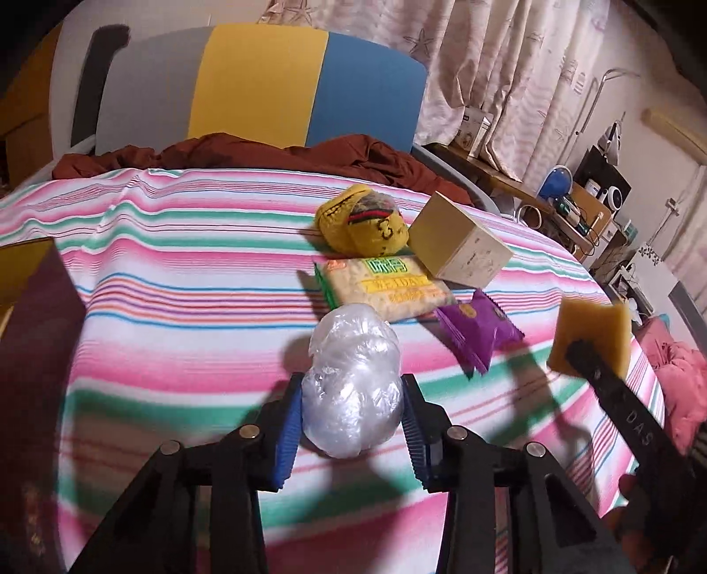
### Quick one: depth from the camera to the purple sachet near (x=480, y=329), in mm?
170 millimeters

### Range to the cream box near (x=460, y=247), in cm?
18.6 centimeters

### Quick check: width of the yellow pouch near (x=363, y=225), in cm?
5.9 centimeters

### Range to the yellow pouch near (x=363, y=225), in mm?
181 millimeters

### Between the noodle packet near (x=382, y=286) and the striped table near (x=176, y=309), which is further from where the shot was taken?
The noodle packet

